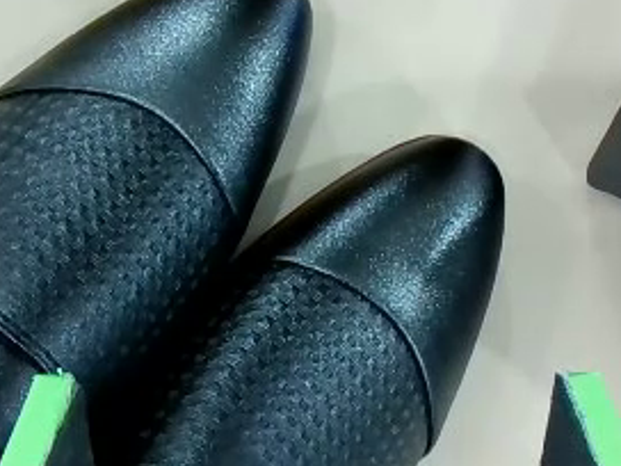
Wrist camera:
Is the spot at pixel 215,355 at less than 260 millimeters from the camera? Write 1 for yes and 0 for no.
1
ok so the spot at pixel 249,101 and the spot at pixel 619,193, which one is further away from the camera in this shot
The more distant is the spot at pixel 619,193.
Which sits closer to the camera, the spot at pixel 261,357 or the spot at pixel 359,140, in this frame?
The spot at pixel 261,357 is closer to the camera.
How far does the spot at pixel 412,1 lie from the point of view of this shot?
Approximately 277 millimeters.
